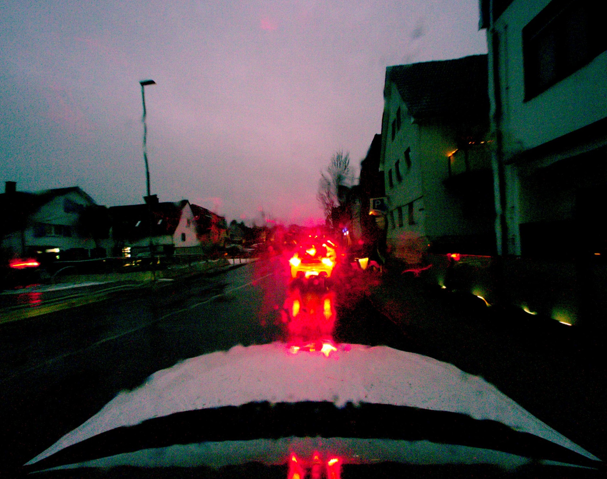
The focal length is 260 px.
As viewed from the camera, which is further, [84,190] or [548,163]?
[84,190]

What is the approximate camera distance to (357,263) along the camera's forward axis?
520 inches

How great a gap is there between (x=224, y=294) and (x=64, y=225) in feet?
82.8

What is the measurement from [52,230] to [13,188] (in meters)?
6.53

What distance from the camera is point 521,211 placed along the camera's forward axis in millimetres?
6614

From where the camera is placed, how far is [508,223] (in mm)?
6926

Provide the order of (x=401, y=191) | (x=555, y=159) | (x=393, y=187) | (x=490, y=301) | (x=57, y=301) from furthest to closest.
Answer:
1. (x=393, y=187)
2. (x=401, y=191)
3. (x=57, y=301)
4. (x=555, y=159)
5. (x=490, y=301)

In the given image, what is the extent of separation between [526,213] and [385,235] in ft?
46.9

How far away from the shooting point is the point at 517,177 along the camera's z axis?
6.62 metres

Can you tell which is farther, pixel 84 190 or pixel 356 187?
pixel 84 190

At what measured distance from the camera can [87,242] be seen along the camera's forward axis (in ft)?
84.8

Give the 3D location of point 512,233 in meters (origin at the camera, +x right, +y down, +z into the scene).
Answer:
(5.55, -0.16, 6.82)

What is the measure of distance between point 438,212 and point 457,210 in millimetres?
845

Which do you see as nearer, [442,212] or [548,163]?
[548,163]

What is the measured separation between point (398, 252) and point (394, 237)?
1.38 m

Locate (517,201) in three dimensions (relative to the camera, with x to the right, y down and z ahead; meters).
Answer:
(5.53, -0.95, 6.62)

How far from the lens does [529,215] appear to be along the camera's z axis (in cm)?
659

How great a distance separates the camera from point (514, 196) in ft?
22.0

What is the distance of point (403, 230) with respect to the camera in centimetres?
1585

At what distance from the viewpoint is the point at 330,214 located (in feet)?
67.1

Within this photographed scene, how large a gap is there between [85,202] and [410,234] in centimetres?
3048

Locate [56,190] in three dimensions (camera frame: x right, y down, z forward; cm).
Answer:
(-2387, -470, 2500)

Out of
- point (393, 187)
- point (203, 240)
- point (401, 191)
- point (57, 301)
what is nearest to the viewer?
point (57, 301)
